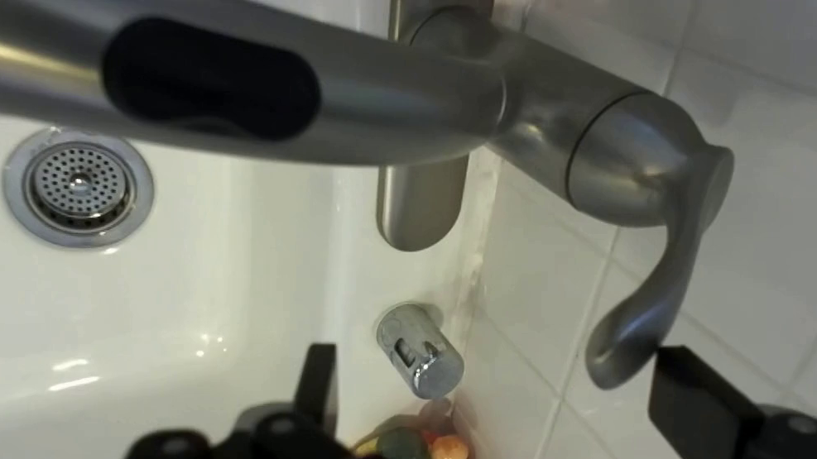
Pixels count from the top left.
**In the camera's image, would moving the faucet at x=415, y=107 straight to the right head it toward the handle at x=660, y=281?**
Yes.

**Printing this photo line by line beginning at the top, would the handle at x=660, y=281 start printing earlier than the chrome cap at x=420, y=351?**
Yes.

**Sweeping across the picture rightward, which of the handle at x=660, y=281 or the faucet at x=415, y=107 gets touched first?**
The faucet.

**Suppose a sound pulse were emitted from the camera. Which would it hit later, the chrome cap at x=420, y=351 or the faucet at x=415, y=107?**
The chrome cap.

